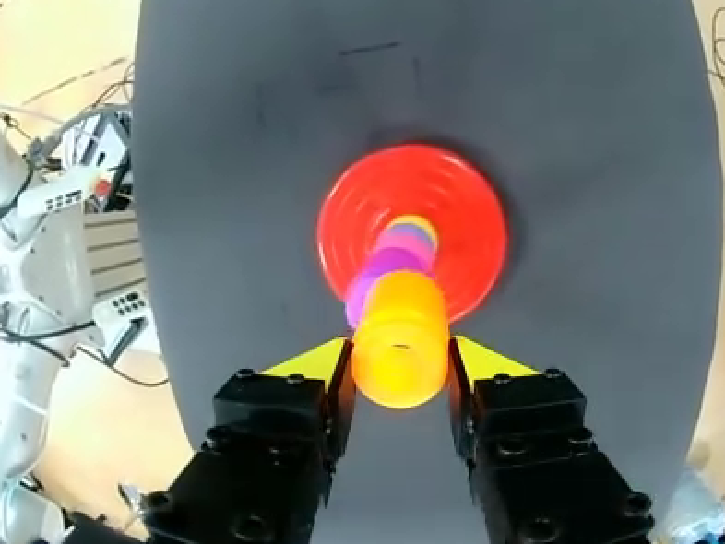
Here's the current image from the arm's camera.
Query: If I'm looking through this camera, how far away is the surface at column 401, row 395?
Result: About 4.3 inches.
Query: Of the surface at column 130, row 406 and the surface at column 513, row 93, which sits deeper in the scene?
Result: That's the surface at column 130, row 406.
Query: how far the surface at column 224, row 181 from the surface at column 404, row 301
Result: It comes to 12.9 inches.
